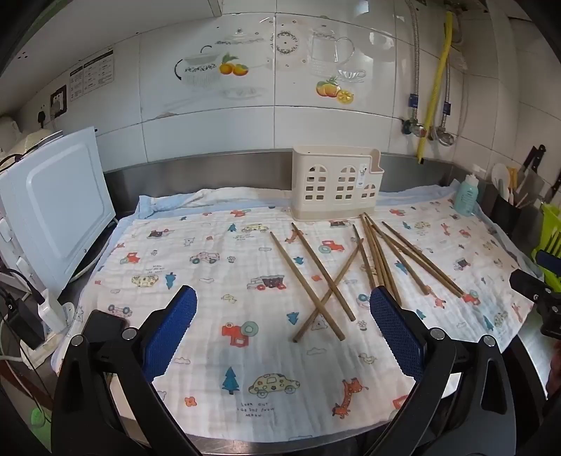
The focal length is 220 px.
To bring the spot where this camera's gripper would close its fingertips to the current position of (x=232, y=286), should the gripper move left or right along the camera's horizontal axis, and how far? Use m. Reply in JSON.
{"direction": "left", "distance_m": 0.072}

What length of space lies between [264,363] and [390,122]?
62.4 centimetres

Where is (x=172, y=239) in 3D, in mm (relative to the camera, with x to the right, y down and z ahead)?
(-212, 25, 378)

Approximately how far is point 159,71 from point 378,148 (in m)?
0.608

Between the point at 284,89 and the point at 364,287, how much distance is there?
17.41 inches

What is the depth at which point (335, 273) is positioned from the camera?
31.9 cm

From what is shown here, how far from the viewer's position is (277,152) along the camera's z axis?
48.7 centimetres

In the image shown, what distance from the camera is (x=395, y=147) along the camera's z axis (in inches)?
21.55

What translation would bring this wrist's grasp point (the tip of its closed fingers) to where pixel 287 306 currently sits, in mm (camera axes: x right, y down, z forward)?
(6, 68, 138)

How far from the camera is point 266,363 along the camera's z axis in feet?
0.657

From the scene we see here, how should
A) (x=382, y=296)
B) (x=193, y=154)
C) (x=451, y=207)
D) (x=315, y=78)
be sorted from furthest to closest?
(x=451, y=207), (x=193, y=154), (x=315, y=78), (x=382, y=296)

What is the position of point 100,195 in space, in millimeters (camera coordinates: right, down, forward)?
(-423, -71, 363)

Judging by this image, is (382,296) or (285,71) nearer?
(382,296)

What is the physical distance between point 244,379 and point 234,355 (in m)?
0.031

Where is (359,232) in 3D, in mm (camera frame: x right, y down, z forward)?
(150, 11, 408)

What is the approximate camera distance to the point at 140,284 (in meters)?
0.278

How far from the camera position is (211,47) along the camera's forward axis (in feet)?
1.115

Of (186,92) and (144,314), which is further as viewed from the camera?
(186,92)

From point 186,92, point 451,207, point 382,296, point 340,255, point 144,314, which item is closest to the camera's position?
point 382,296

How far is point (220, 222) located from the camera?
0.432m

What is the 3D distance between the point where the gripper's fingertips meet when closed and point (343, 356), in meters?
0.150

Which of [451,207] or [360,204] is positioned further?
[451,207]

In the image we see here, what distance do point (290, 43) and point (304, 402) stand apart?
24.71 inches

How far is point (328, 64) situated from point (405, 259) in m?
0.465

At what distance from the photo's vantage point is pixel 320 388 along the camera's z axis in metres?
0.174

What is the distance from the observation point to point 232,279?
30.5 centimetres

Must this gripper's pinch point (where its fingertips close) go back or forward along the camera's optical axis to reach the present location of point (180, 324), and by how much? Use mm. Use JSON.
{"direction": "back", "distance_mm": 46}
